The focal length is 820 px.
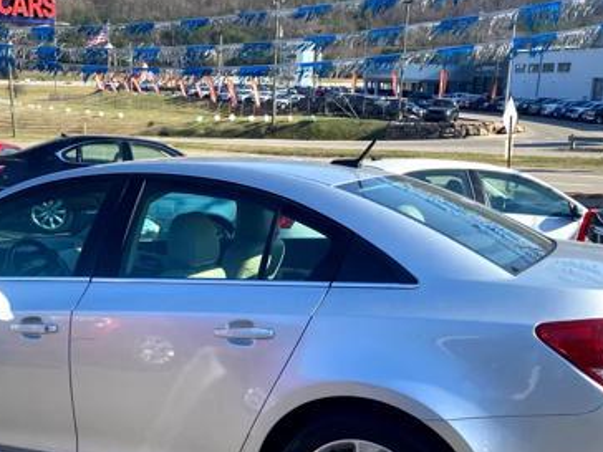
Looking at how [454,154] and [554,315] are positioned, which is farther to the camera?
[454,154]

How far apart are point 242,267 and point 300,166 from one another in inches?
26.9

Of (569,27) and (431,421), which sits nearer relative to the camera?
(431,421)

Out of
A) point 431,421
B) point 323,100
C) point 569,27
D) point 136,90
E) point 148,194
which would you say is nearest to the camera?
point 431,421

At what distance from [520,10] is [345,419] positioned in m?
15.9

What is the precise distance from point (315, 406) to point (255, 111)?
57.8 metres

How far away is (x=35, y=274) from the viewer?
137 inches

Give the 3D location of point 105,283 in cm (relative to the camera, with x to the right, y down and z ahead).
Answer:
(-80, 24, 328)

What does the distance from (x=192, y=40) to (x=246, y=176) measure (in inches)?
1531

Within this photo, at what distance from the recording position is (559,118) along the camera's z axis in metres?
73.1

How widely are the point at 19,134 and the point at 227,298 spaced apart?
45.3m

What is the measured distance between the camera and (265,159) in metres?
3.85

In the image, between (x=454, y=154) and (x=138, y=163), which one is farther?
(x=454, y=154)

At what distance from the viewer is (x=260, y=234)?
10.6 ft

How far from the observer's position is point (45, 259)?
3519 millimetres

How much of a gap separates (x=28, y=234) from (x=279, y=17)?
19.1 meters

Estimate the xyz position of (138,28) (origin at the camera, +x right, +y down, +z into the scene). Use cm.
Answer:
(-504, -606, 2529)

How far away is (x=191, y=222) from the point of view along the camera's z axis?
135 inches

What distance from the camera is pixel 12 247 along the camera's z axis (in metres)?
3.64

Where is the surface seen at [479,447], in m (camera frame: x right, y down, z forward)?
(0.59, 0.74, 2.78)

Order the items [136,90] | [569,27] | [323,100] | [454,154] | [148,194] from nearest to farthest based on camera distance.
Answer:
[148,194]
[569,27]
[454,154]
[136,90]
[323,100]

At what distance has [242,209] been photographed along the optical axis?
331 cm

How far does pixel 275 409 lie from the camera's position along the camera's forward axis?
9.66 ft
